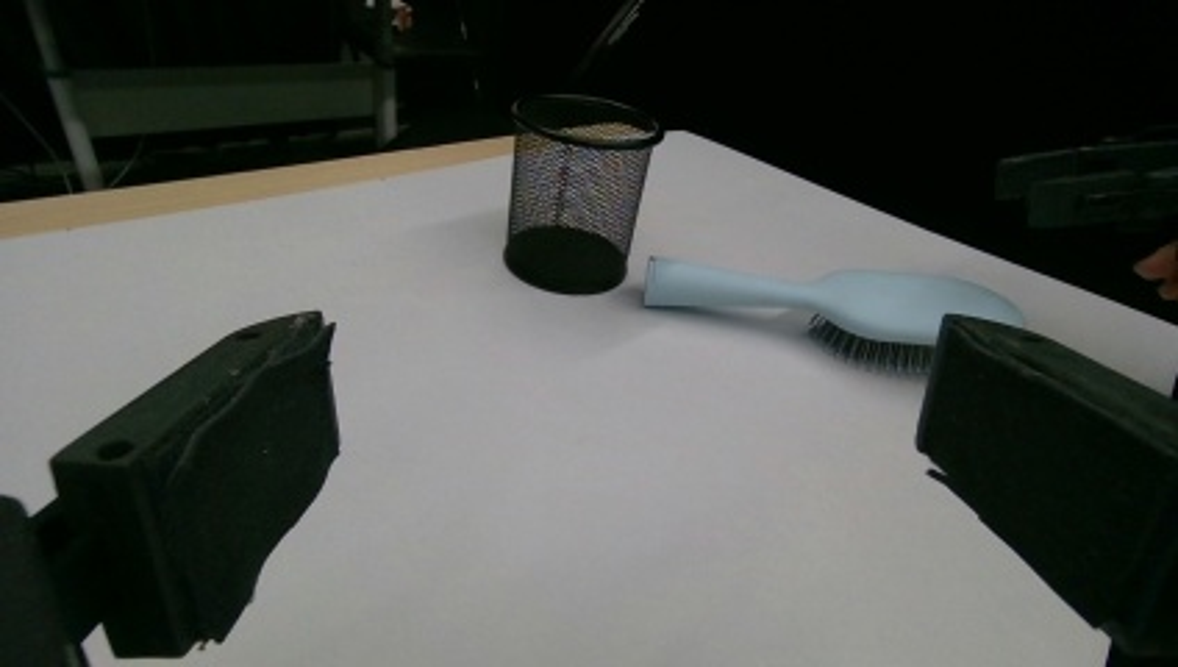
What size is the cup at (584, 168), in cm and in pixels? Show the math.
Actual span ≈ 12.4 cm
Edges: (577, 294), (588, 100)
Apparent span = √((588 − 577)² + (294 − 100)²) = 194 px
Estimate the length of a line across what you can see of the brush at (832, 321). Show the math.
Actual span ≈ 5.0 cm
Edges: (830, 349), (837, 272)
Apparent span = √((837 − 830)² + (349 − 272)²) = 77 px
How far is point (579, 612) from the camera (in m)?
0.209
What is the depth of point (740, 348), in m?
0.360
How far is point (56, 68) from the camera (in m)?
1.236
